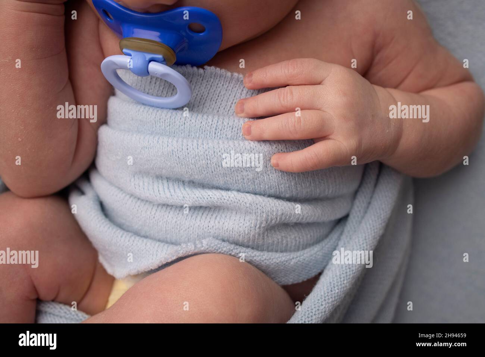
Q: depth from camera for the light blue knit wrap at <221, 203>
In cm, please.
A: Roughly 27.3 cm.
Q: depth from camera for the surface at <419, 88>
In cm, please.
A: Roughly 30.1 cm.
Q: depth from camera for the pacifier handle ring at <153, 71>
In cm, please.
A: Roughly 25.4 cm.
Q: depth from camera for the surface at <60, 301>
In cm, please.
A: Roughly 29.7 cm.
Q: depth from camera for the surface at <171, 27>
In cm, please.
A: Roughly 25.3 cm.
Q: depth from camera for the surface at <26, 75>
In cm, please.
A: Roughly 27.2 cm.
